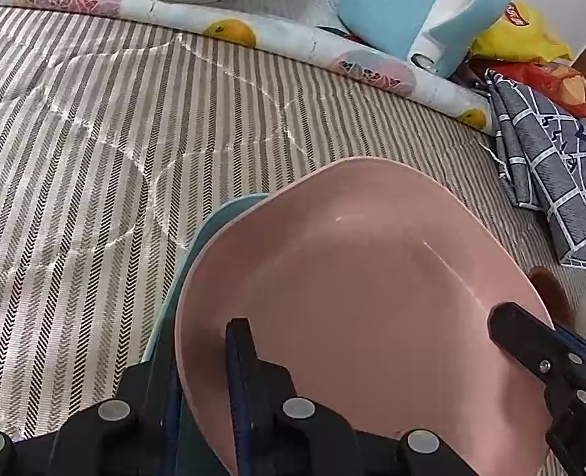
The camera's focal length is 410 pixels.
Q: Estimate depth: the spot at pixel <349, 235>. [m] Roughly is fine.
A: 0.17
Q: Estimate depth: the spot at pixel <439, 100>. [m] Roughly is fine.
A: 0.34
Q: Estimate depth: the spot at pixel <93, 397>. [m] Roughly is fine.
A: 0.13
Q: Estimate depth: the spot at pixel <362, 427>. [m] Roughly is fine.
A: 0.14
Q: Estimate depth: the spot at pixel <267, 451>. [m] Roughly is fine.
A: 0.07
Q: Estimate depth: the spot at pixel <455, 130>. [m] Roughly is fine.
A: 0.36
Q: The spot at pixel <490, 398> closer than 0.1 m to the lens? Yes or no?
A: No.
